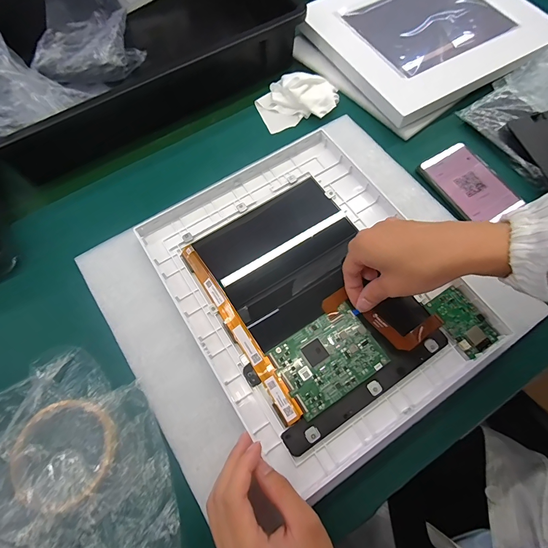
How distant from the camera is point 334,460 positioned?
0.284 m

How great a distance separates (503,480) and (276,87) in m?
0.592

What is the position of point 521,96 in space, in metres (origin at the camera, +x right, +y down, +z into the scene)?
(0.322, -0.232, 0.431)

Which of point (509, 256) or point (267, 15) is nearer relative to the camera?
point (509, 256)

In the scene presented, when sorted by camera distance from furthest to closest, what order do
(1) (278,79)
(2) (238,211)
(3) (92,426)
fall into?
(1) (278,79) > (2) (238,211) > (3) (92,426)

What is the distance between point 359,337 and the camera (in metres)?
0.315

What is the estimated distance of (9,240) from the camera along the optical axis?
0.379 metres

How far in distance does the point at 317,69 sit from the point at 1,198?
17.76 inches

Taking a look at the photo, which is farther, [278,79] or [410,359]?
[278,79]

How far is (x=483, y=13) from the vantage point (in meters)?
0.464

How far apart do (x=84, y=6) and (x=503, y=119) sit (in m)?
0.565

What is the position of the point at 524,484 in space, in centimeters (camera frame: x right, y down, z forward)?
(31.3, 26.3, 41.3)

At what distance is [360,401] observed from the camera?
0.980ft

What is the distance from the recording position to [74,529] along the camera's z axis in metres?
0.260

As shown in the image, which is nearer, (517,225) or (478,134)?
(517,225)

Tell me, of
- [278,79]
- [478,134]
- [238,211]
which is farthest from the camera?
[278,79]

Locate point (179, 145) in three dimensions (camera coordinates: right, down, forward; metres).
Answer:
(-0.129, -0.175, 0.450)

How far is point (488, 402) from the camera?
0.313m

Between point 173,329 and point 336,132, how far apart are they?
0.304 meters

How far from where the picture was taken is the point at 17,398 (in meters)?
0.315

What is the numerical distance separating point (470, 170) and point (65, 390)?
0.497 m

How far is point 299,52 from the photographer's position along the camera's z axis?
48.4 centimetres

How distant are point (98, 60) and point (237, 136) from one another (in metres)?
0.199
